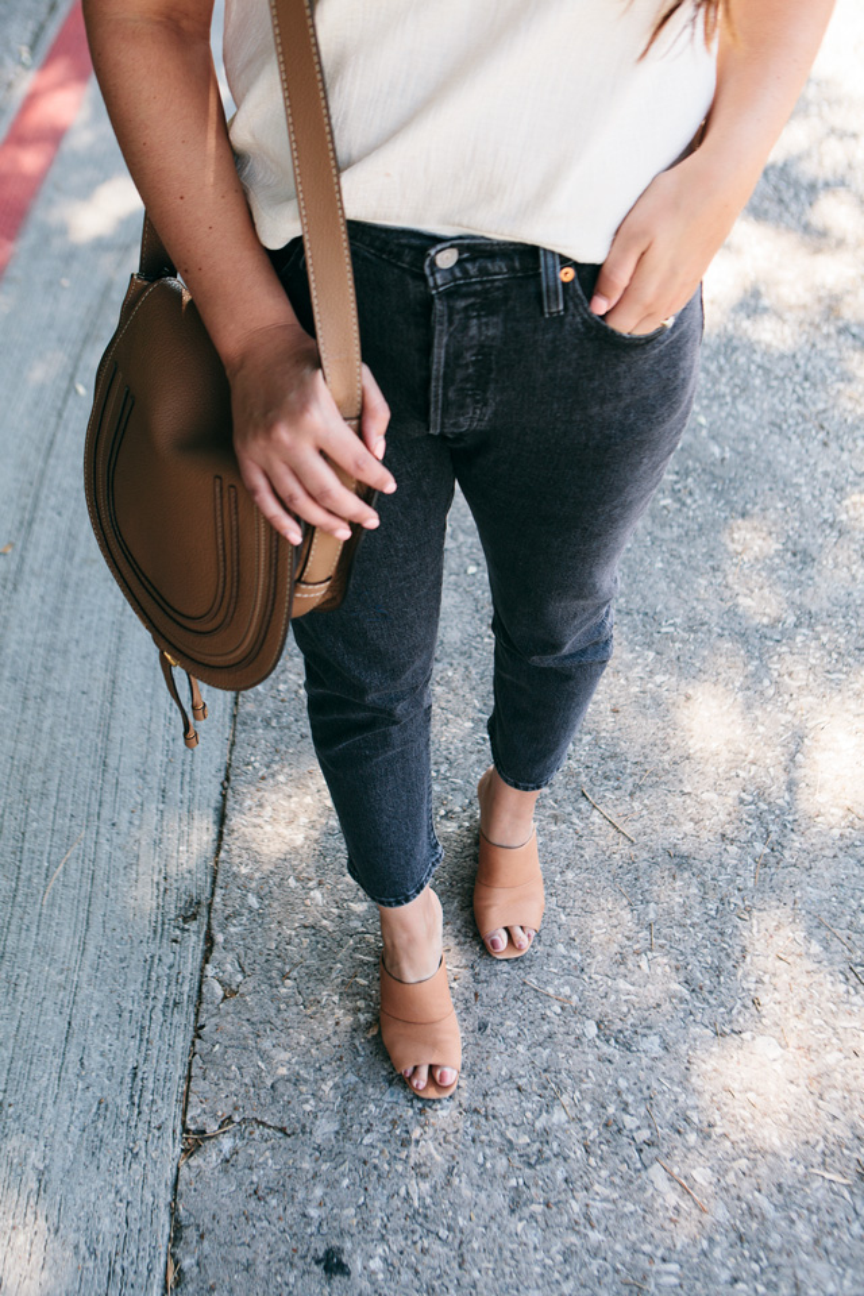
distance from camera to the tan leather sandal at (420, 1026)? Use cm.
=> 139.6 centimetres
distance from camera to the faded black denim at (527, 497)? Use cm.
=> 106.3 centimetres
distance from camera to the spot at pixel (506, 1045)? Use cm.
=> 144.4 centimetres
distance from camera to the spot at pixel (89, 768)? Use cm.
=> 166.8 centimetres
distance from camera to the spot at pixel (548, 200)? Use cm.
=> 91.3 centimetres
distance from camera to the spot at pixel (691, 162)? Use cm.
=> 95.0 centimetres
